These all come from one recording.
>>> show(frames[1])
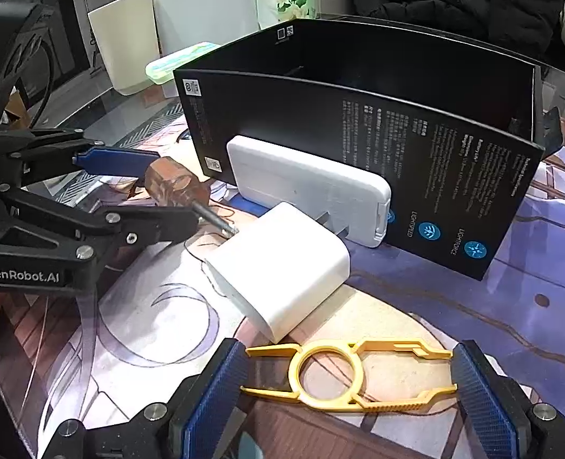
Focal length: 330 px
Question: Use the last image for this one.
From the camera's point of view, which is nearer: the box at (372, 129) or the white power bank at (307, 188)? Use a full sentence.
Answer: Out of the box at (372, 129) and the white power bank at (307, 188), closest to the camera is the box.

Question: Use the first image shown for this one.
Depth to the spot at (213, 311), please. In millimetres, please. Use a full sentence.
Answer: From the lens, the spot at (213, 311) is about 143 millimeters away.

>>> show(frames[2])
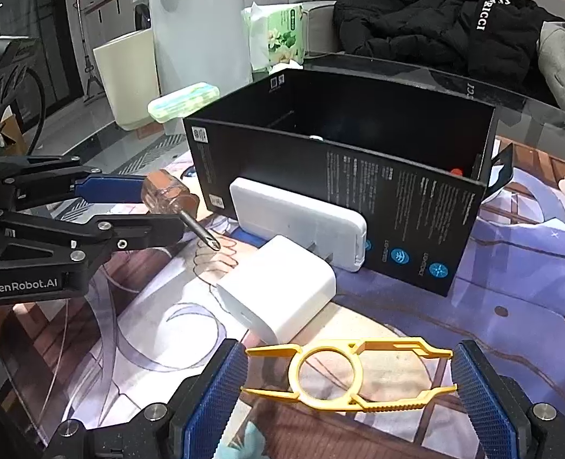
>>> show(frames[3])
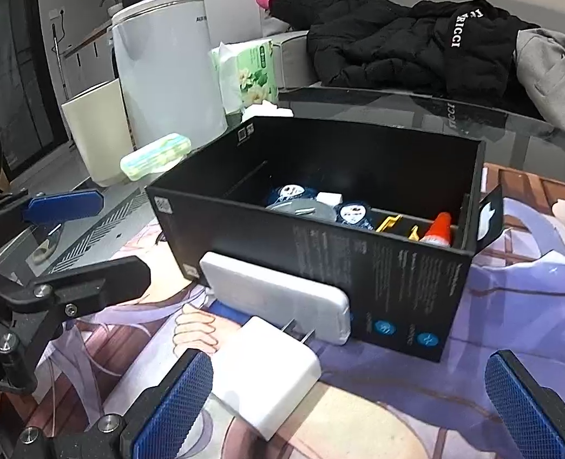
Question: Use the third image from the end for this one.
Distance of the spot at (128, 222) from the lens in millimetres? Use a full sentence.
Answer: Seen from the camera, the spot at (128, 222) lies at a depth of 143 millimeters.

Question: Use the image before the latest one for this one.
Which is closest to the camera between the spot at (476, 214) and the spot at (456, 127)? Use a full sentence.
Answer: Out of the spot at (476, 214) and the spot at (456, 127), closest to the camera is the spot at (476, 214).

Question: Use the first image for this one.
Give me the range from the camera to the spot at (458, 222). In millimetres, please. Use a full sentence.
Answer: The distance between the camera and the spot at (458, 222) comes out to 119 millimeters.

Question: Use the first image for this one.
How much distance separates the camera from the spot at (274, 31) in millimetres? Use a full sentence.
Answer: Along the camera's viewing axis, the spot at (274, 31) is 206 millimeters out.

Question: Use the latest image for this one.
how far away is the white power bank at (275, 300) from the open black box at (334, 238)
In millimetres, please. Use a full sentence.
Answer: The Euclidean distance from the open black box at (334, 238) to the white power bank at (275, 300) measures 54 millimeters.

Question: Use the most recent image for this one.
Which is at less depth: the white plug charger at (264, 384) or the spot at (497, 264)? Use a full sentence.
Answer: The nearer to the camera, of the white plug charger at (264, 384) and the spot at (497, 264), is the white plug charger at (264, 384).

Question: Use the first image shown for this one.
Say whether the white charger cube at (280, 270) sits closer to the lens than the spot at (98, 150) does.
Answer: yes

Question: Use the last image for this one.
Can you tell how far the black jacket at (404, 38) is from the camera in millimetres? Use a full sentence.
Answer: The distance between the lens and the black jacket at (404, 38) is 780 millimeters.

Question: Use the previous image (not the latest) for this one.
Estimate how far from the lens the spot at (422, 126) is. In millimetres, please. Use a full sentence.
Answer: The camera sees the spot at (422, 126) at a depth of 226 millimeters.

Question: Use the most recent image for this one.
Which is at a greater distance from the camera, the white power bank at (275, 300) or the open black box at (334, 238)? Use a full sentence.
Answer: Looking at the white power bank at (275, 300) and the open black box at (334, 238), the one further back is the white power bank.

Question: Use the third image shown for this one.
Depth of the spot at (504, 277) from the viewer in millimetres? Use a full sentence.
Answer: The range from the camera to the spot at (504, 277) is 177 millimeters.

